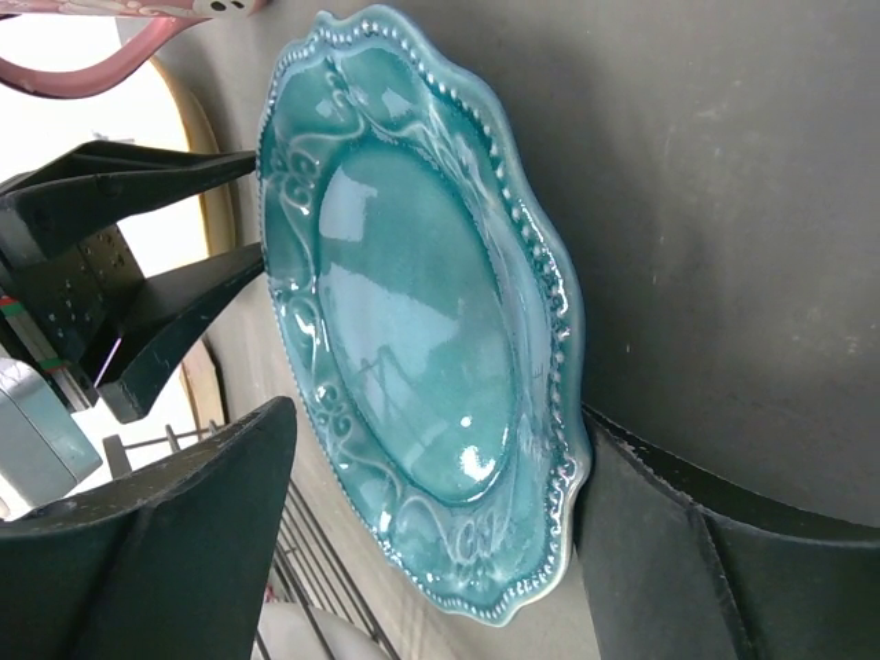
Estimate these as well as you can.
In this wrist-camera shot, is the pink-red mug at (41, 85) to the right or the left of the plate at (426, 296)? Left.
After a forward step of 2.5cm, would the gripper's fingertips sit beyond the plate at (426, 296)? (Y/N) N.
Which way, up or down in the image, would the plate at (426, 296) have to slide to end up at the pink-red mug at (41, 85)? Up.
